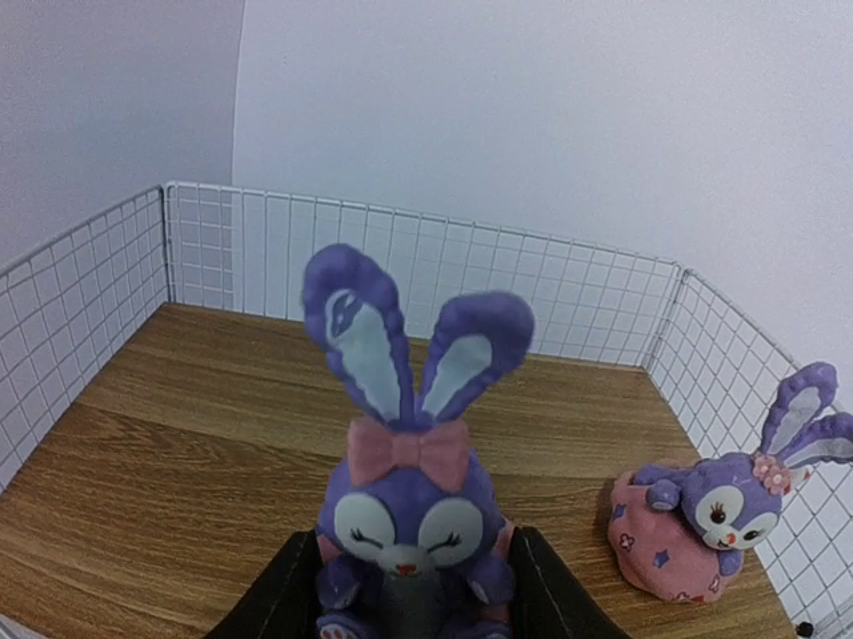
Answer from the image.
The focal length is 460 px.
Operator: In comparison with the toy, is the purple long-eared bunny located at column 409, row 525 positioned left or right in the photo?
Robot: left
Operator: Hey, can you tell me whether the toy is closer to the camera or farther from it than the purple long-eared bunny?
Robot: farther
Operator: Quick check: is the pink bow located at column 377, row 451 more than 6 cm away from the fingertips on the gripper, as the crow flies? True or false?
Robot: false
